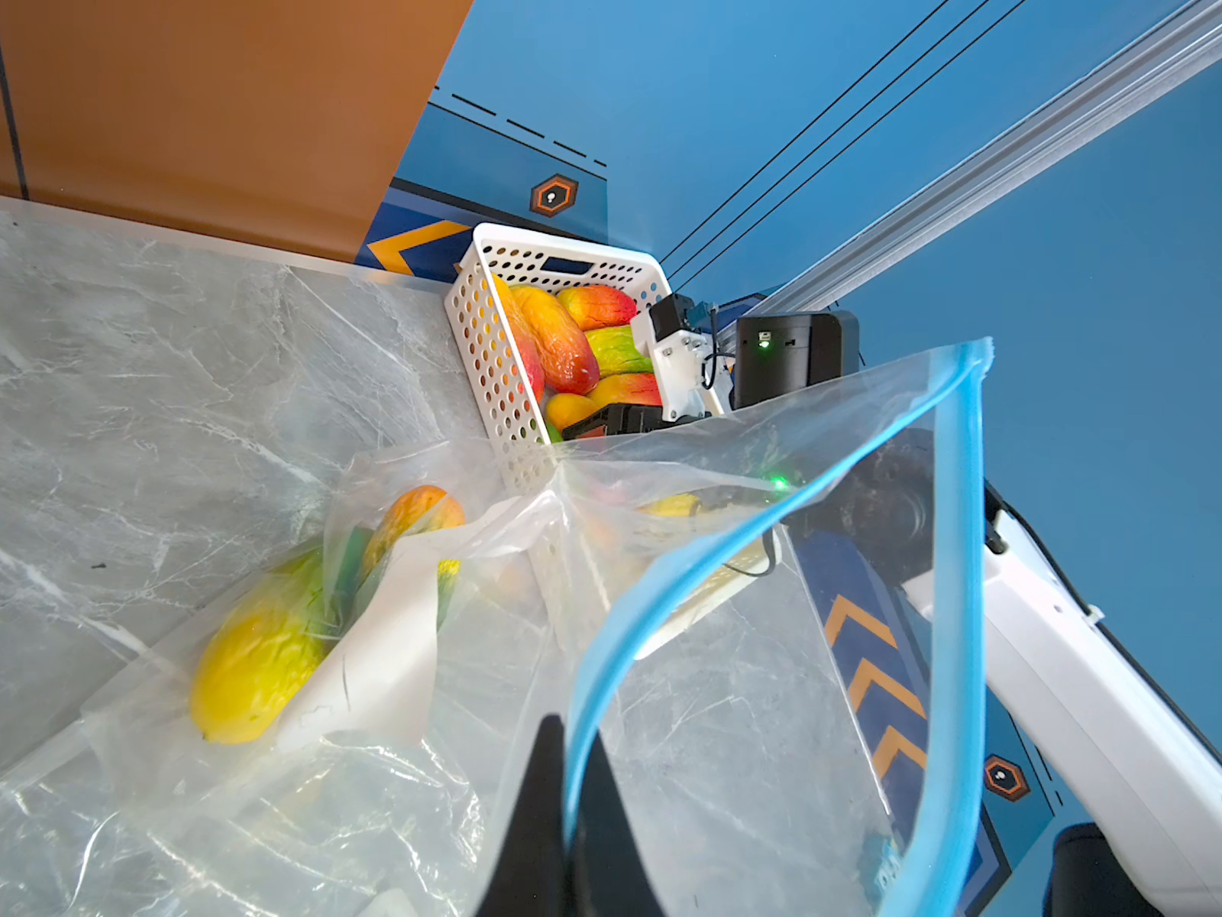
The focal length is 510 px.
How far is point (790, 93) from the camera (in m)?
0.433
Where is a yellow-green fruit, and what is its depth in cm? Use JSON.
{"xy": [268, 647], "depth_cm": 25.8}
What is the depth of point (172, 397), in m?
0.318
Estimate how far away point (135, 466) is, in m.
0.294
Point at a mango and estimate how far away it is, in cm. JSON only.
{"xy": [568, 361], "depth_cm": 48.3}
